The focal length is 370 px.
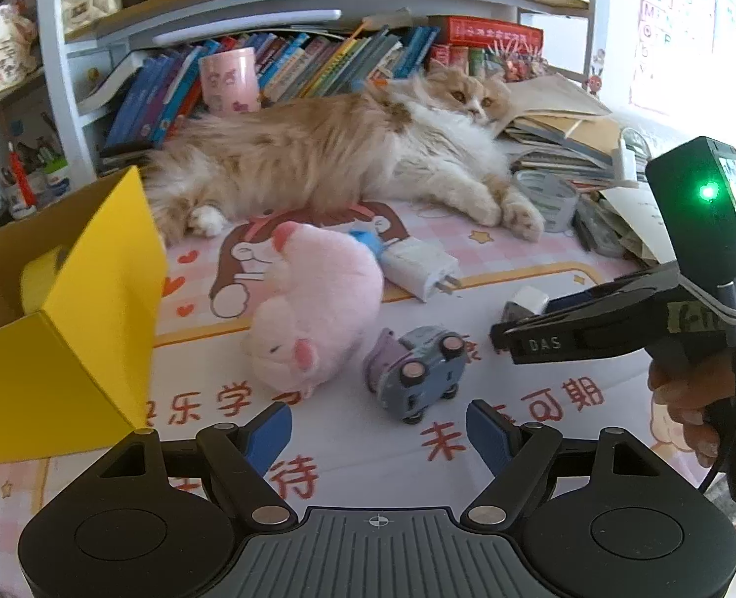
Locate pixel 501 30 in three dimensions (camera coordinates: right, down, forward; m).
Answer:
(0.247, -0.517, 0.534)

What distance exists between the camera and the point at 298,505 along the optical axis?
0.171m

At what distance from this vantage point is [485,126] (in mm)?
424

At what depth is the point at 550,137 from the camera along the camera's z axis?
1.364 ft

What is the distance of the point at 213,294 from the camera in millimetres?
307

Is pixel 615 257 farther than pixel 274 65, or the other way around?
pixel 274 65

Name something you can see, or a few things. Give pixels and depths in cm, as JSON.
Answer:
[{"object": "pink cup", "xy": [229, 81], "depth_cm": 44.7}, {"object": "pink plush pig", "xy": [315, 308], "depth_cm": 20.3}, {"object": "open yellow box", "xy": [82, 323], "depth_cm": 15.6}, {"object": "grey toy truck", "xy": [419, 373], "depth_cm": 18.6}]

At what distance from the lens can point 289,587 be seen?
0.041 metres

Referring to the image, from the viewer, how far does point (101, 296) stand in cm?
18.6

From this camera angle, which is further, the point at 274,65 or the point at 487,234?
the point at 274,65

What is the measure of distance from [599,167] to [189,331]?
53.4 cm

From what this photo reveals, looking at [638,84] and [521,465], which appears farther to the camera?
[638,84]

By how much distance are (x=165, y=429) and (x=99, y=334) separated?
7.6cm

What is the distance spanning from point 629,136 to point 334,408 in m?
0.569

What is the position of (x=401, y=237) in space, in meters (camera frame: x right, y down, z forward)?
(0.034, -0.062, 0.365)

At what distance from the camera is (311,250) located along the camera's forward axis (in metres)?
0.217

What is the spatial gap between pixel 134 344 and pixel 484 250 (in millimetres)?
314

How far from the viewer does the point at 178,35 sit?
16.16 inches
